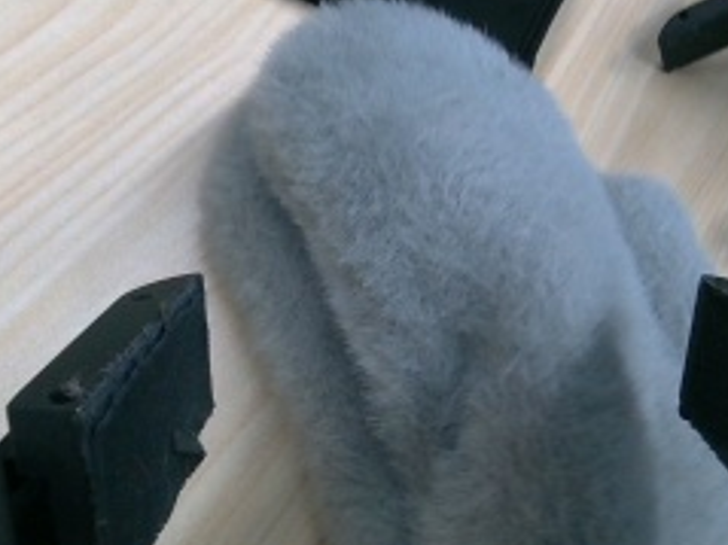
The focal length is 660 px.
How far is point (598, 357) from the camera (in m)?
0.119
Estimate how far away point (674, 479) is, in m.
0.121
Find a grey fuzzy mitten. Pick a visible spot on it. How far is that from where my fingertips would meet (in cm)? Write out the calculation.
Where the fingertips would meet: pixel (446, 318), depth ≈ 11.4 cm
Grey fuzzy mitten: pixel (455, 278), depth ≈ 12.9 cm
Forward = object depth - fingertip depth = 12.9 - 11.4 = 1.5 cm
Right of the fingertips ≈ 0.3 cm
Down from the fingertips ≈ -0.7 cm
Distance = sqrt(forward^2 + right^2 + down^2) = sqrt(1.5^2 + 0.3^2 + (-0.7)^2) = 1.7 cm
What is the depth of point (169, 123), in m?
0.193
